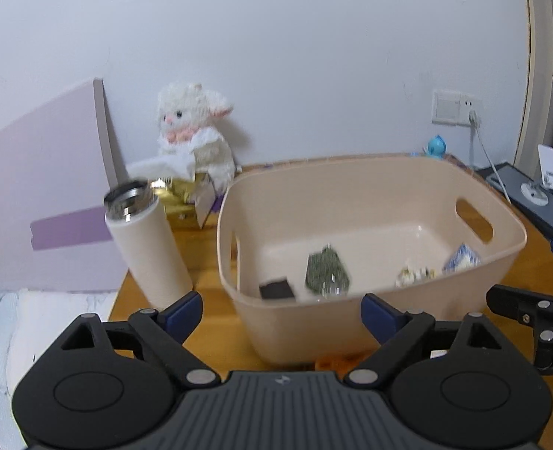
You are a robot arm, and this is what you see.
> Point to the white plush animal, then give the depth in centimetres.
193,133, 47 centimetres
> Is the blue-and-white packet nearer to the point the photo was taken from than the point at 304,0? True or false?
True
